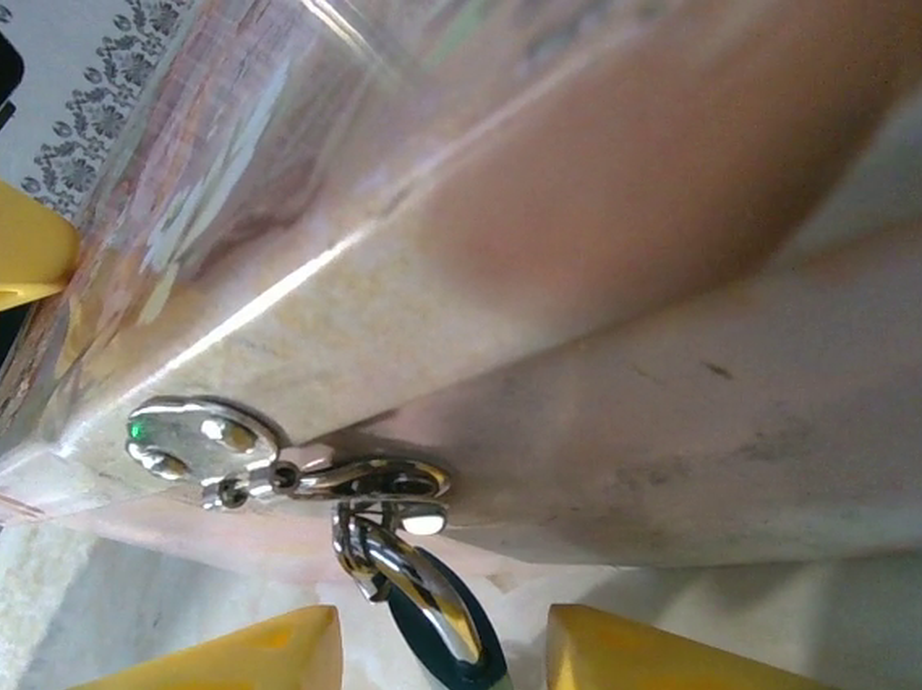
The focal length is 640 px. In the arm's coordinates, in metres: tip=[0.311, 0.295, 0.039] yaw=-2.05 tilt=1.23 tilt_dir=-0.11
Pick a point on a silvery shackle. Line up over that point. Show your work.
Silvery shackle: pixel (430, 587)
Going straight down, the gripper lands at: (446, 636)
Gap right in the picture ≈ 0.009 m, after correcting for the viewing angle (in raw pixels, the point is left of the landing spot)
Gap up in the picture ≈ 0.002 m
Picture right, in the arm's axes = (cos(yaw), sin(yaw)) = (cos(-2.05), sin(-2.05)) = (-0.461, -0.887)
Picture up, in the arm's axes = (-sin(yaw), cos(yaw)) = (0.887, -0.461)
Move = gap right × picture right + gap up × picture up = 0.009 × (-0.461, -0.887) + 0.002 × (0.887, -0.461) = (-0.002, -0.009) m
New position = tip + move = (0.311, 0.295) + (-0.002, -0.009) = (0.309, 0.286) m
Distance to move = √((-0.002)² + (-0.009)²) = 0.009 m
Lined up before moving (within 0.02 m)? 0.009 < 0.02, so yes
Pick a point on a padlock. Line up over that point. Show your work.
Padlock: pixel (467, 687)
Going straight down, the gripper lands at: (446, 636)
Gap right in the picture ≈ 0.001 m
Gap up in the picture ≈ -0.007 m
Picture right, in the arm's axes = (cos(yaw), sin(yaw)) = (cos(-2.05), sin(-2.05)) = (-0.461, -0.887)
Picture up, in the arm's axes = (-sin(yaw), cos(yaw)) = (0.887, -0.461)
Move = gap right × picture right + gap up × picture up = 0.001 × (-0.461, -0.887) + (-0.007) × (0.887, -0.461) = (-0.007, 0.002) m
New position = tip + move = (0.311, 0.295) + (-0.007, 0.002) = (0.304, 0.297) m
Distance to move = √((-0.007)² + 0.002²) = 0.007 m
Lined up before moving (within 0.02 m)? 0.007 < 0.02, so yes
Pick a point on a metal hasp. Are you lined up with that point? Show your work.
Metal hasp: pixel (363, 480)
Going straight down, the gripper lands at: (446, 636)
Gap right in the picture ≈ 0.016 m, after correcting for the viewing angle (in raw pixels, the point is left of the landing spot)
Gap up in the picture ≈ 0.009 m
Picture right, in the arm's axes = (cos(yaw), sin(yaw)) = (cos(-2.05), sin(-2.05)) = (-0.461, -0.887)
Picture up, in the arm's axes = (-sin(yaw), cos(yaw)) = (0.887, -0.461)
Move = gap right × picture right + gap up × picture up = 0.016 × (-0.461, -0.887) + 0.009 × (0.887, -0.461) = (0.001, -0.018) m
New position = tip + move = (0.311, 0.295) + (0.001, -0.018) = (0.312, 0.277) m
Distance to move = √(0.001² + (-0.018)²) = 0.018 m
Lined up (within 0.02 m)? 0.018 < 0.02, so yes
